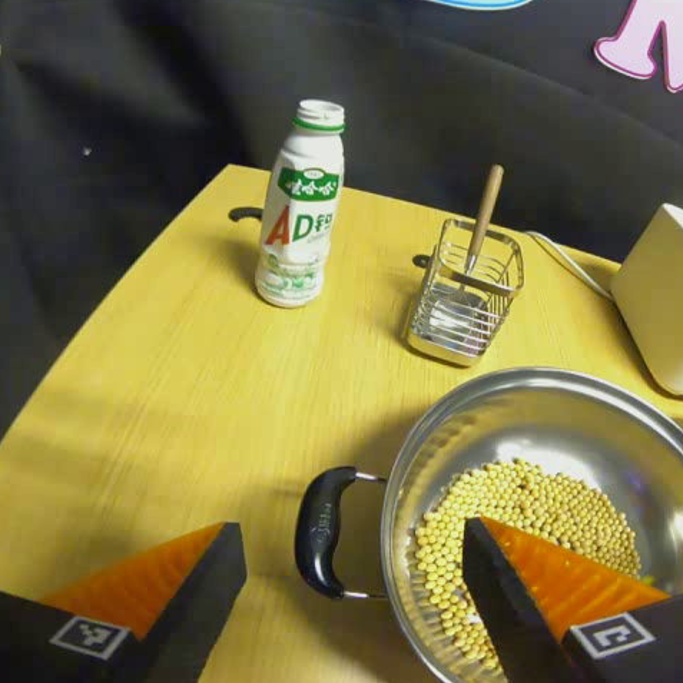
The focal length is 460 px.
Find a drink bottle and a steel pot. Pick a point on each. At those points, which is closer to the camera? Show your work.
Drink bottle: at (301, 205), depth ≈ 34.8 cm
Steel pot: at (569, 420), depth ≈ 31.1 cm
Depths: 31.1 < 34.8
Answer: steel pot
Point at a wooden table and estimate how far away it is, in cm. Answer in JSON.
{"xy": [182, 398], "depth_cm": 30.5}
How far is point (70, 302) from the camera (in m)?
0.671
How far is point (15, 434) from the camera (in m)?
0.237
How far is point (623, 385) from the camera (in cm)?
42.6
